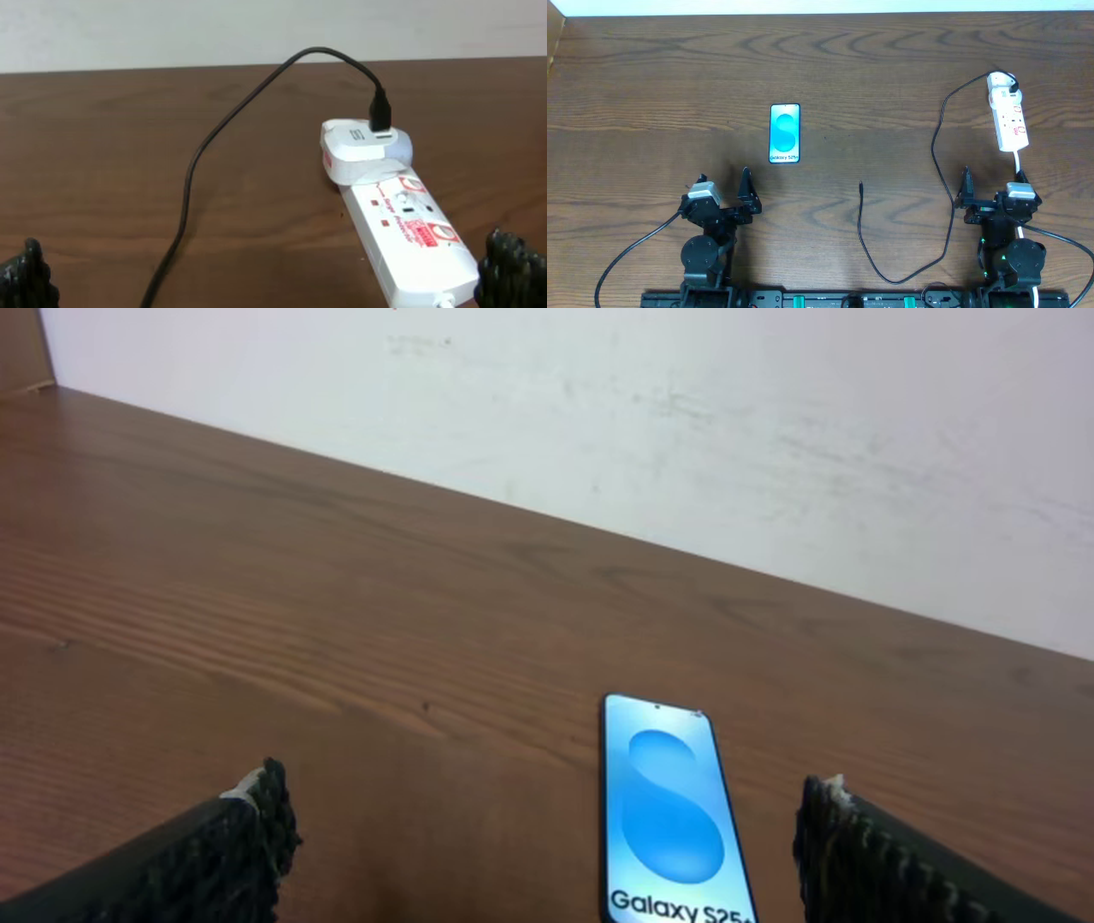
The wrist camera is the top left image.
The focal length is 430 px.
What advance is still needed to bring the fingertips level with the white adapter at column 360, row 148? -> Around 234 mm forward.
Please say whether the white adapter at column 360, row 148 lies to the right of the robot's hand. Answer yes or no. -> yes
